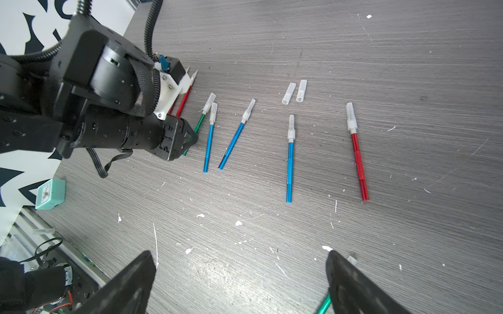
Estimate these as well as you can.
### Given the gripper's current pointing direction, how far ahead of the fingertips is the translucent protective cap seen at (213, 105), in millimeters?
328 millimeters

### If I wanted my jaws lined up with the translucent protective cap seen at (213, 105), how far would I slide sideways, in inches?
3 inches to the left

